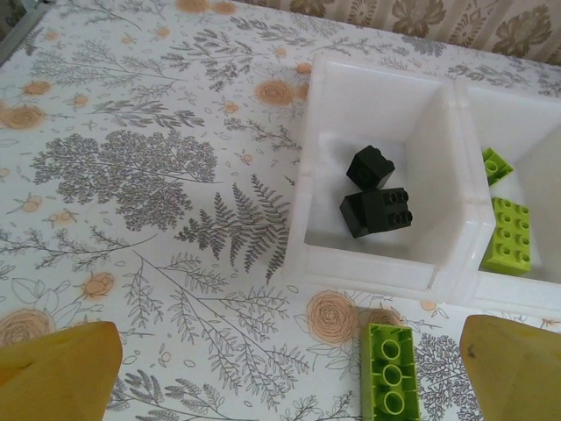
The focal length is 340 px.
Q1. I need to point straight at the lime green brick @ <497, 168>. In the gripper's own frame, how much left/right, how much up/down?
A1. The gripper should go 205 mm right and 35 mm down.

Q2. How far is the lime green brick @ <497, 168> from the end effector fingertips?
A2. 321 mm away.

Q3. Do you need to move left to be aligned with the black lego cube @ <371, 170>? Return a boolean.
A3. False

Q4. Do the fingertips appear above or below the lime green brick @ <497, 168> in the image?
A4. The fingertips appear below the lime green brick @ <497, 168> in the image.

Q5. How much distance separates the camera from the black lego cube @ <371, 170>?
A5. 291 mm.

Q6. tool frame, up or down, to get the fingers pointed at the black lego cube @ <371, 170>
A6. For pointing at the black lego cube @ <371, 170>, the required vertical shift in the gripper's own frame is down.

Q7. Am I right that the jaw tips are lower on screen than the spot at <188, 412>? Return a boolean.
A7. False.

